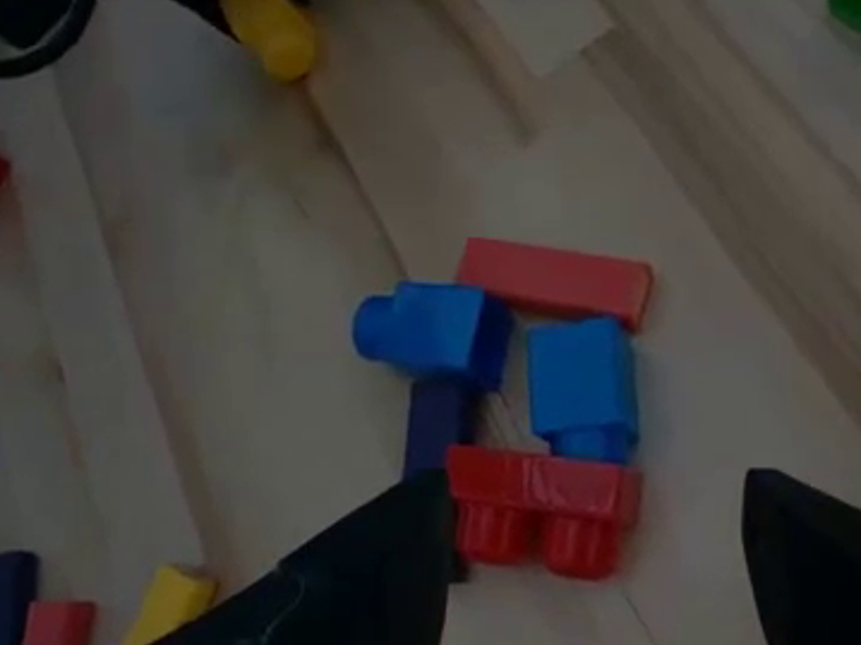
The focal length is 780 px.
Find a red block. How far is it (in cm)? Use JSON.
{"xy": [552, 281], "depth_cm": 29.9}
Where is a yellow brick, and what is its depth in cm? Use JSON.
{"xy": [178, 598], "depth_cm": 31.7}
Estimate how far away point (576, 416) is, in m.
0.262
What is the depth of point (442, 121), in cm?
35.8
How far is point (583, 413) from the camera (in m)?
0.262
